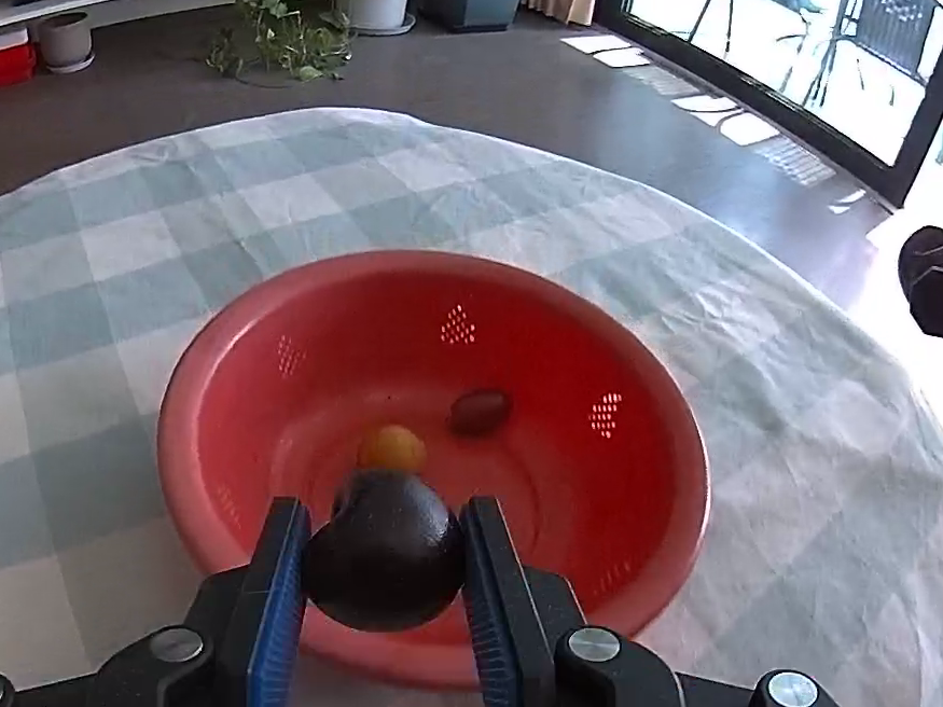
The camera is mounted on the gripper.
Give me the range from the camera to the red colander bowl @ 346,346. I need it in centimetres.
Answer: 29.7 centimetres
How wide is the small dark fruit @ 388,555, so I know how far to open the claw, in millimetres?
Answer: 26 millimetres
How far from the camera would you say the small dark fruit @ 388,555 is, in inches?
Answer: 4.2 inches
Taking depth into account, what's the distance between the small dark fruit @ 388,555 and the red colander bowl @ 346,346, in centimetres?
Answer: 19.4 centimetres
